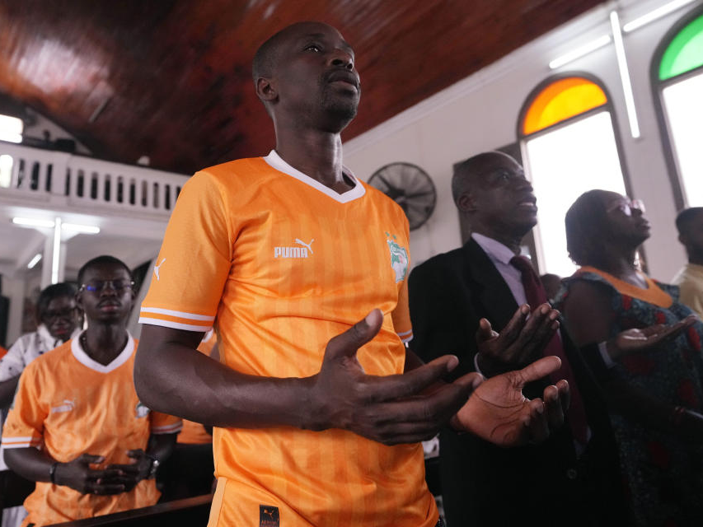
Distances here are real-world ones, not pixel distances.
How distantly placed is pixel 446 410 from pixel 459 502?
37.7 inches

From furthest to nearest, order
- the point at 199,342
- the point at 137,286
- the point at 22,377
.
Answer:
the point at 137,286
the point at 22,377
the point at 199,342

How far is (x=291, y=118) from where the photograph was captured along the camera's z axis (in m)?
1.00

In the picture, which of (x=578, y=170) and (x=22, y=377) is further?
(x=578, y=170)

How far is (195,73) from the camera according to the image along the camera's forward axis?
6.21m

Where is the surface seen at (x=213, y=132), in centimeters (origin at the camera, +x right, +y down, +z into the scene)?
(-184, -175, 707)

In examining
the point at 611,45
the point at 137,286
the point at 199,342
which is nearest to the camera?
the point at 199,342

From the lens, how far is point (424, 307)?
146 centimetres

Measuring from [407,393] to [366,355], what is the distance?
0.23m

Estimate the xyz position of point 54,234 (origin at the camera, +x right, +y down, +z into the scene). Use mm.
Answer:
(-3956, -390, 7037)

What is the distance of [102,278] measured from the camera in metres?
1.99

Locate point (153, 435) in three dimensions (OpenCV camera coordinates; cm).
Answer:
(-68, 59, 183)

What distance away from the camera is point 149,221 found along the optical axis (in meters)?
7.58

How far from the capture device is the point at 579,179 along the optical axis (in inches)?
171

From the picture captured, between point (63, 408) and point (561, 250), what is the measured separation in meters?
3.72

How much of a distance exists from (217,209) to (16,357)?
262cm

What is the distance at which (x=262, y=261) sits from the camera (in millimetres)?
782

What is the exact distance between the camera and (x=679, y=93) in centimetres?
379

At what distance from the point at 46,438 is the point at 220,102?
542cm

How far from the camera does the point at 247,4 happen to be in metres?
5.02

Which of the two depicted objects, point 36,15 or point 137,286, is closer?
point 137,286

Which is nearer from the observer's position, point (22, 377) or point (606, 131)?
point (22, 377)

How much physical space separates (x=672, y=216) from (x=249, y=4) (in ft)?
13.2
